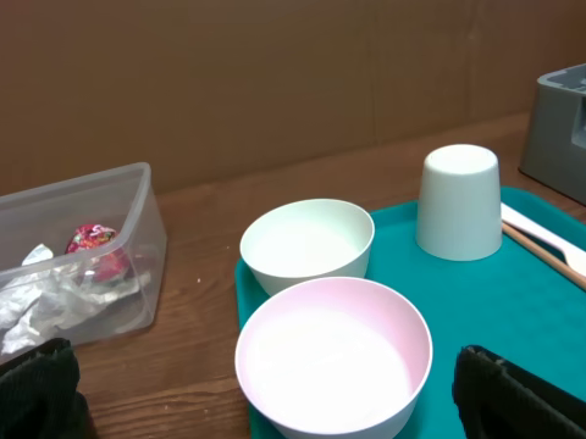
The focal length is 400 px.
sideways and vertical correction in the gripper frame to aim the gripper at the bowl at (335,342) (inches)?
1.9 in to the right, 5.2 in down
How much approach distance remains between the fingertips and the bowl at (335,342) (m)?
0.147 m
